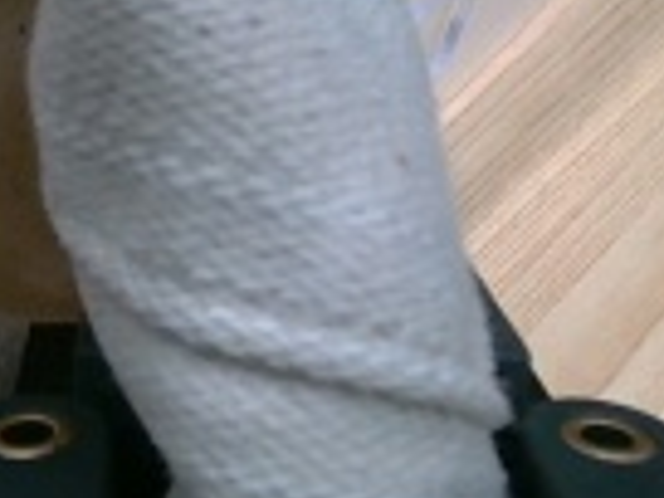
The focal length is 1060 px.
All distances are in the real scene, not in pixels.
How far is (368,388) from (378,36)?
23 mm

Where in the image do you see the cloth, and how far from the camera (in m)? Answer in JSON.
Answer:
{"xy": [266, 261], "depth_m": 0.066}

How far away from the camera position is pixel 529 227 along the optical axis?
26.4 centimetres

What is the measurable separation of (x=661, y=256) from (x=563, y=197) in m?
0.026

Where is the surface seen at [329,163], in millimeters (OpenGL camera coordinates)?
(0, 5, -66)

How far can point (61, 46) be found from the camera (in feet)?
0.209

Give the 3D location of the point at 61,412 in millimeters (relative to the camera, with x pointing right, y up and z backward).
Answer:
(-20, -12, -77)

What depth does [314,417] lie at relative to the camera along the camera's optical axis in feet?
0.222

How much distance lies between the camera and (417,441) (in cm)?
7.1

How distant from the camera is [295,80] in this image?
0.214 ft

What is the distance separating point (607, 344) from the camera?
10.05 inches

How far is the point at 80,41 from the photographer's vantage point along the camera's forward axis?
2.49 inches

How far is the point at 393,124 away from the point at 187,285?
1.7cm

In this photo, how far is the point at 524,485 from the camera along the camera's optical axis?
78 mm
